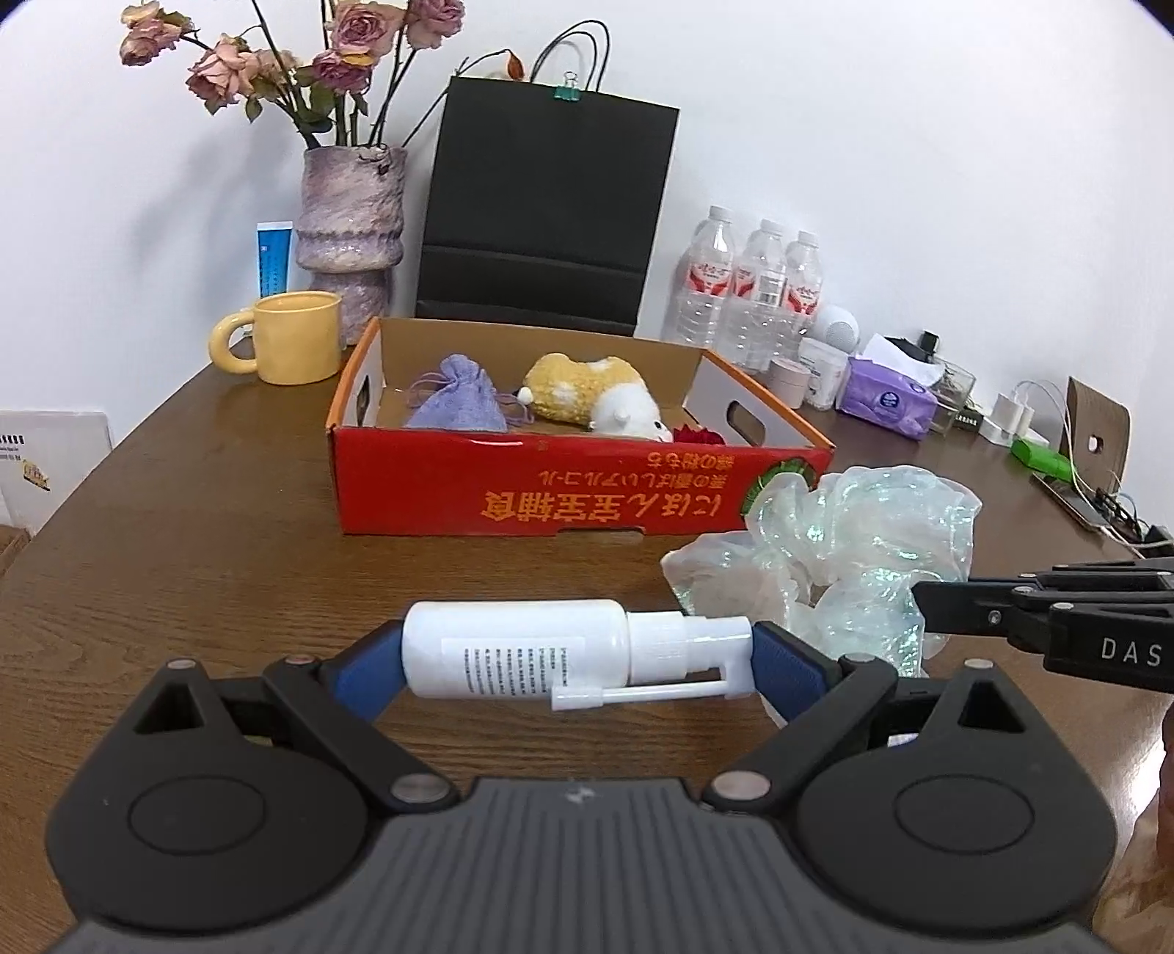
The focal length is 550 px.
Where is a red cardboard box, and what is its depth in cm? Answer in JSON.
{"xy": [557, 495], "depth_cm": 32.1}
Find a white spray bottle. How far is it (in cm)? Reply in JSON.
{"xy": [557, 656], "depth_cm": 13.2}
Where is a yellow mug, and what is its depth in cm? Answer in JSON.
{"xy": [290, 355], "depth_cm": 46.1}
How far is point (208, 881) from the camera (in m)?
0.035
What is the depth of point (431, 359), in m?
0.479
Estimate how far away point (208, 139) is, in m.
0.500
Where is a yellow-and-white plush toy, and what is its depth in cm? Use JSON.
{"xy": [593, 392], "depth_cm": 45.2}
